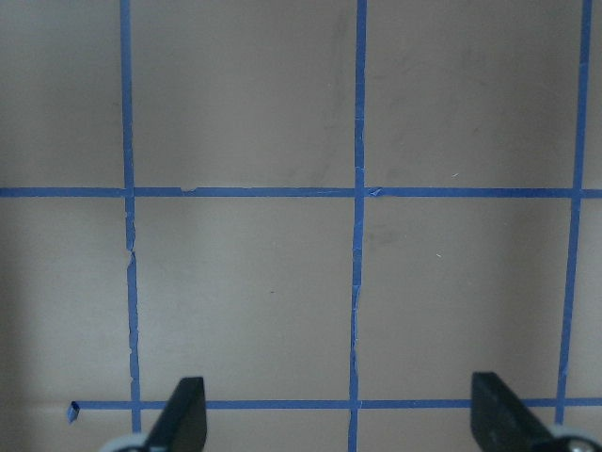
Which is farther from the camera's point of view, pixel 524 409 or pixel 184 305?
pixel 184 305

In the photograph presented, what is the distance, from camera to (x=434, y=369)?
0.49 m

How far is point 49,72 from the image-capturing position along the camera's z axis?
44.6cm

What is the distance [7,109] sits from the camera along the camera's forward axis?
17.72 inches

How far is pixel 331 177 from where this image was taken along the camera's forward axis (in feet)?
1.52

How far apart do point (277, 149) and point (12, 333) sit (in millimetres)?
356

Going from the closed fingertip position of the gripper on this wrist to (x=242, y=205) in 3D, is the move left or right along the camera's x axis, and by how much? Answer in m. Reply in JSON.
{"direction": "left", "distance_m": 0.076}

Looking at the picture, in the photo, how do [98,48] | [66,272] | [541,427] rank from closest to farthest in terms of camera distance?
[541,427] < [98,48] < [66,272]

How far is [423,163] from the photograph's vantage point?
46.4cm

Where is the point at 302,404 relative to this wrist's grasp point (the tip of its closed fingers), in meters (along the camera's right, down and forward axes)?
(-0.012, 0.143, 0.335)

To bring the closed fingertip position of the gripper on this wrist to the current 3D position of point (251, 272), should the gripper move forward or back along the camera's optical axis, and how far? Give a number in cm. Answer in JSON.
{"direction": "forward", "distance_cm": 31.5}

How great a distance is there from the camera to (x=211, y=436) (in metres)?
0.50

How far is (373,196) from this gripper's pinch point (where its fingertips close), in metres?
0.33

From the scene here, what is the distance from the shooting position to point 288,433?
500 millimetres

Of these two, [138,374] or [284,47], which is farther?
[138,374]

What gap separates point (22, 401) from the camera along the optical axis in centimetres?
49.1

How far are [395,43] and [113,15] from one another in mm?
287

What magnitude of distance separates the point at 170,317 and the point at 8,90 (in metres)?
0.29

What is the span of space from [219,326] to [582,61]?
47.6cm

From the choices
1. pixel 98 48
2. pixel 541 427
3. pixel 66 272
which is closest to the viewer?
pixel 541 427

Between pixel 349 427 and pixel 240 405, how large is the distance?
127 mm

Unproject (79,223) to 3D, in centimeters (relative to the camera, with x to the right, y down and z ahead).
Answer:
(-23.8, -0.4, 46.6)

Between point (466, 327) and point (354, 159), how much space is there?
0.22 m

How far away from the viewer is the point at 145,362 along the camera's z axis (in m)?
0.49

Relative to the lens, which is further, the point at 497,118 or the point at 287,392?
the point at 287,392

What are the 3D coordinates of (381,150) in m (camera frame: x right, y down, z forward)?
(0.083, -0.081, 0.461)

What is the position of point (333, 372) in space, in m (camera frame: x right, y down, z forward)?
(0.035, 0.163, 0.491)
